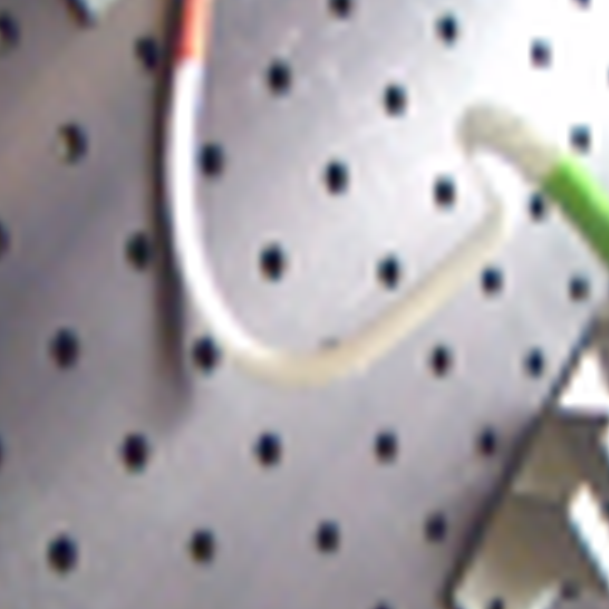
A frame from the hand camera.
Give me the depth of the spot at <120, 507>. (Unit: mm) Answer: Around 234 mm.
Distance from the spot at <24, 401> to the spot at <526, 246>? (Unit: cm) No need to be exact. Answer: About 15 cm, straight-line.
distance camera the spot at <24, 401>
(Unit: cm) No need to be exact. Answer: Roughly 22 cm from the viewpoint.
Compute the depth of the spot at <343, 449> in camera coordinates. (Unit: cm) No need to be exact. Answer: Its depth is about 26 cm.
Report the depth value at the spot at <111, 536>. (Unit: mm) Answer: 233 mm or so.
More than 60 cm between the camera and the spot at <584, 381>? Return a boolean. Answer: False
